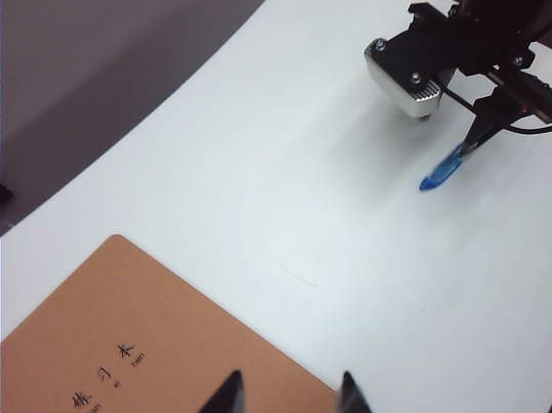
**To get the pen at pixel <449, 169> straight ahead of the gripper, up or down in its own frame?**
down

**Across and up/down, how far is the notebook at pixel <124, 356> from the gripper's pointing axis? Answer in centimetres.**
15.4 centimetres left / 19.5 centimetres down

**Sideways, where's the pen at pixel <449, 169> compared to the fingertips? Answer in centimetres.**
11.2 centimetres right

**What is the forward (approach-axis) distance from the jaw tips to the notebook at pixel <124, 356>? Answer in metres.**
around 0.189 metres

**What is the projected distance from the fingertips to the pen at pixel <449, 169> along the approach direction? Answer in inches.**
around 13.3 inches

